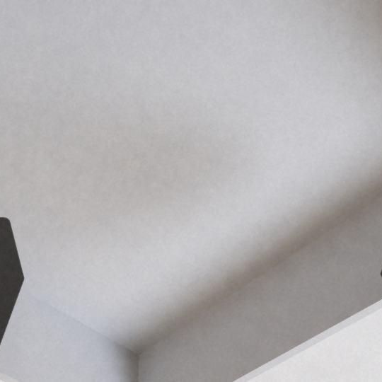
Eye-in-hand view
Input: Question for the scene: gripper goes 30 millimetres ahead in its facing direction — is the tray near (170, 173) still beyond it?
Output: yes
